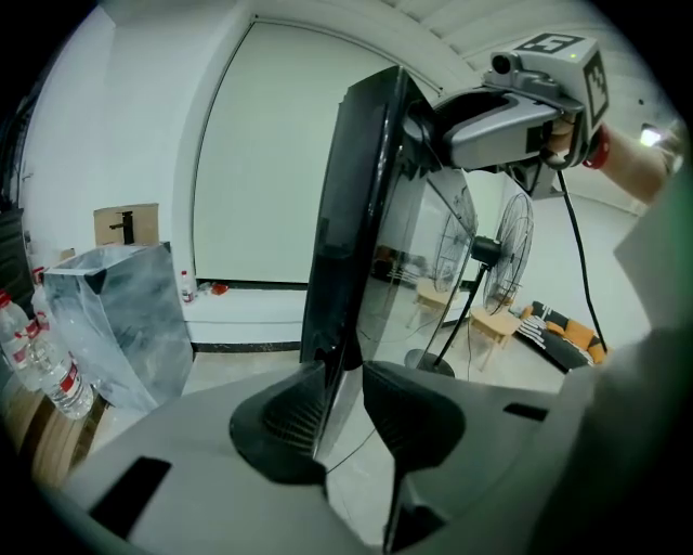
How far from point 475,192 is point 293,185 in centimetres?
208.2

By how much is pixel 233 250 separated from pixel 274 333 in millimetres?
639

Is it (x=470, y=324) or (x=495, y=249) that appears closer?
(x=495, y=249)

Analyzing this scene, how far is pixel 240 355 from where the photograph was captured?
1032 mm

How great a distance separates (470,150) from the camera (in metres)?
0.070

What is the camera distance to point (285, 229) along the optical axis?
3.433 feet

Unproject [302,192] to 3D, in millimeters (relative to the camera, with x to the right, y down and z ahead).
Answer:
(-277, -583, 994)

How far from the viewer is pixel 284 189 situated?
0.945m

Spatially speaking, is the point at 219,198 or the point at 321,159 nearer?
the point at 219,198

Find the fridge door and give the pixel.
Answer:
(350, 217)

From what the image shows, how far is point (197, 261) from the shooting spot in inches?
35.13

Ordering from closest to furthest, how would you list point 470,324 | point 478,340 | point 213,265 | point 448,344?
point 213,265, point 448,344, point 470,324, point 478,340

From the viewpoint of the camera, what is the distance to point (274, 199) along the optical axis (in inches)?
37.37

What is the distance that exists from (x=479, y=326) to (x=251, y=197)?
7.059 ft

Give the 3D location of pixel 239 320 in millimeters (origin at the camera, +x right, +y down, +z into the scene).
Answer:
(-690, 266, 959)

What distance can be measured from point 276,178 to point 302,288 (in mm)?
859

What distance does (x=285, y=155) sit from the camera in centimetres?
86.1

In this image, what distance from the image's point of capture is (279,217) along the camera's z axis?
1004 mm
